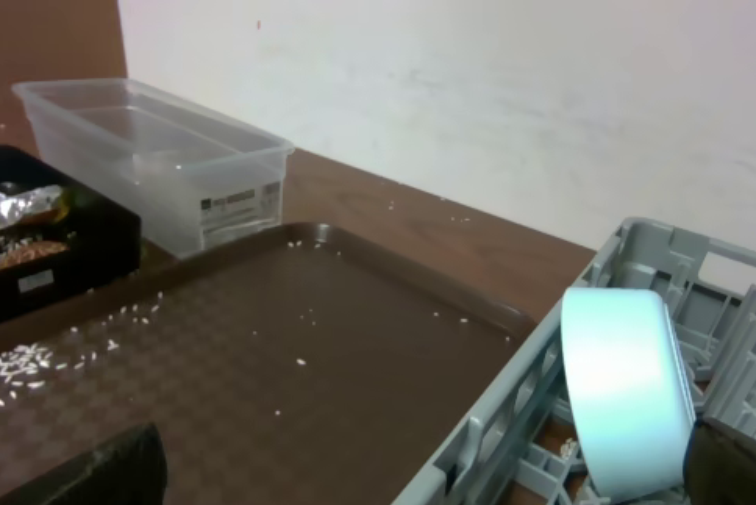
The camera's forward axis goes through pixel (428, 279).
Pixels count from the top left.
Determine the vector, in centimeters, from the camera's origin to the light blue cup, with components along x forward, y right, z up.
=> 23.0, 9.0, -4.1
